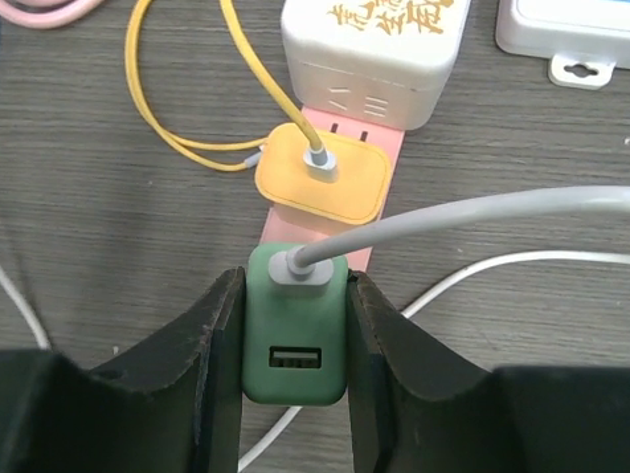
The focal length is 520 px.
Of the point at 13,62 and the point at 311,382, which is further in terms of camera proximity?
the point at 13,62

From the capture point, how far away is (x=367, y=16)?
158mm

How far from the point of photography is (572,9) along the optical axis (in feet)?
0.695

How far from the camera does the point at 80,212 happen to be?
243 millimetres

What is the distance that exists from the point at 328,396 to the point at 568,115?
0.184 metres

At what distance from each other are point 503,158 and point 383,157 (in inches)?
3.68

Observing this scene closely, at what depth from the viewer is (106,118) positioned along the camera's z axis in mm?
249

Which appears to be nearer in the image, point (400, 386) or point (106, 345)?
point (400, 386)

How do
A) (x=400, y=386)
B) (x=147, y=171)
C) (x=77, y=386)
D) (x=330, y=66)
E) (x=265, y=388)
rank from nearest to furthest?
(x=77, y=386) → (x=400, y=386) → (x=265, y=388) → (x=330, y=66) → (x=147, y=171)

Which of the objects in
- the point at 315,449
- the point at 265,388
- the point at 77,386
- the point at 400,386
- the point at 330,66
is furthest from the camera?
the point at 315,449

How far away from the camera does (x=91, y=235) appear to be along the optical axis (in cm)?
24.1

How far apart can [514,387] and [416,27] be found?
14.0cm

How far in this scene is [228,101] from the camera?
0.247 m

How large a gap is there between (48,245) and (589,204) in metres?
0.233

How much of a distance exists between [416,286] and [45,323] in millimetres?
169

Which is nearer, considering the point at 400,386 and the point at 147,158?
the point at 400,386

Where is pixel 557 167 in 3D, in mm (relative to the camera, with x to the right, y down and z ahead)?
(109, -31, 233)

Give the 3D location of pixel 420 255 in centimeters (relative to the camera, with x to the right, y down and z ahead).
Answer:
(4.6, 0.8, 23.0)

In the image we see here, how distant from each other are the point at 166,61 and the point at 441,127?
137 millimetres

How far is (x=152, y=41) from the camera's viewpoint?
0.254 m

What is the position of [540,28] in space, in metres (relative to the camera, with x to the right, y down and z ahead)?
(0.094, -0.087, 0.215)

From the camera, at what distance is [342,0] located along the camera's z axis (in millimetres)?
159

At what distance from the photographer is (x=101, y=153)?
0.247 metres
